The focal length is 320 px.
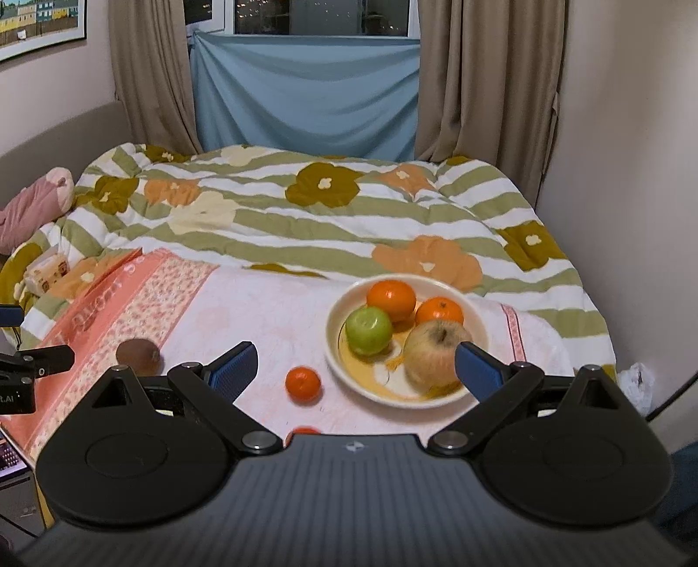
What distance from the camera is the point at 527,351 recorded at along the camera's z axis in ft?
1.235

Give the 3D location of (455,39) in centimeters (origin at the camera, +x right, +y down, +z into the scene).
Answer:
(37.9, -86.7, 94.7)

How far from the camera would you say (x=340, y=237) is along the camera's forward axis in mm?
879

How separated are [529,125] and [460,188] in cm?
52.9

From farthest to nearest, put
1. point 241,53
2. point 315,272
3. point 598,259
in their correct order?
point 241,53, point 598,259, point 315,272

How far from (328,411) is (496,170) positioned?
108.8 cm

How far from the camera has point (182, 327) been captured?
0.390 m

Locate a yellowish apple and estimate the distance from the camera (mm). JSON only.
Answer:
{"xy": [436, 350], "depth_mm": 301}

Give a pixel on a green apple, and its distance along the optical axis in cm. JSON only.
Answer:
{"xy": [368, 330], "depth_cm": 34.5}

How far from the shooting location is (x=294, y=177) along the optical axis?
1.112 meters

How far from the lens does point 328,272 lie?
774mm

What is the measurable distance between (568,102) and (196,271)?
1.440 meters

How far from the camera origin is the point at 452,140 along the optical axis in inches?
46.98

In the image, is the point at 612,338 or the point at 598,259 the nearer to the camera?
the point at 612,338

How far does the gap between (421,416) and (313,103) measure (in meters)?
1.488

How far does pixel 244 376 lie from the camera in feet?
0.373

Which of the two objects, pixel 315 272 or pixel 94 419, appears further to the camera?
pixel 315 272

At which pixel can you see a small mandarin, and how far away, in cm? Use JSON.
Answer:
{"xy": [302, 382], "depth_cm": 31.0}

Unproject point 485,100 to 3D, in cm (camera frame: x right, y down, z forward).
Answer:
(52.0, -67.9, 108.8)

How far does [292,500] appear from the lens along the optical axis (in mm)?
42

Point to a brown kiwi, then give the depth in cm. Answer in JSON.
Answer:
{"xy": [139, 354], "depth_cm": 30.9}

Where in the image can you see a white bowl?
(335, 371)
